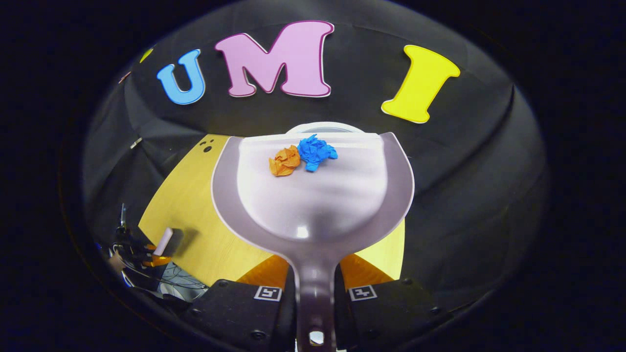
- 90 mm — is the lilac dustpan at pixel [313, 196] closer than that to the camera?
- no
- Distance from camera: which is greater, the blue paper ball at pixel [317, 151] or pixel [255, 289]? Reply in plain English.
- The blue paper ball at pixel [317, 151] is more distant.
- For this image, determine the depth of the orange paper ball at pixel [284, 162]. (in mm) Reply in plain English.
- Looks like 170 mm.
